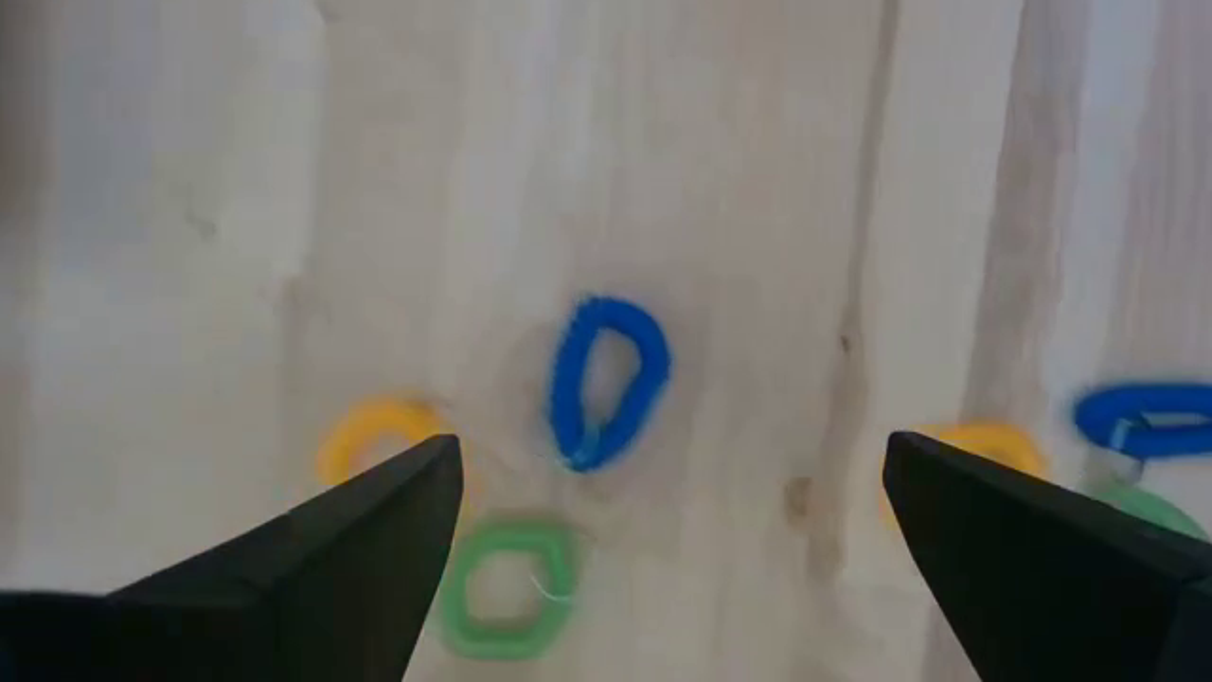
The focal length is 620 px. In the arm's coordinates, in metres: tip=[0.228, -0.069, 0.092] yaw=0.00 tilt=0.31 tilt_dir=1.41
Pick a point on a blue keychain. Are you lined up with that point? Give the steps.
Blue keychain: at (606, 379)
Where the gripper would land: (627, 392)
Offset right in the image ≈ -0.006 m
Offset up in the image ≈ 0.004 m
Image right, in the arm's axes = (cos(yaw), sin(yaw)) = (cos(0.00), sin(0.00)) = (1.000, 0.000)
Image up, in the arm's axes = (-sin(yaw), cos(yaw)) = (0.000, 1.000)
Move = offset right × image right + offset up × image up = -0.006 × (1.000, 0.000) + 0.004 × (0.000, 1.000) = (-0.006, 0.004) m
Goal = tip + move = (0.228, -0.069) + (-0.006, 0.004) = (0.222, -0.065) m
Length of the move = √((-0.006)² + 0.004²) = 0.007 m
Lined up (within 0.02 m)? 0.007 < 0.02, so yes
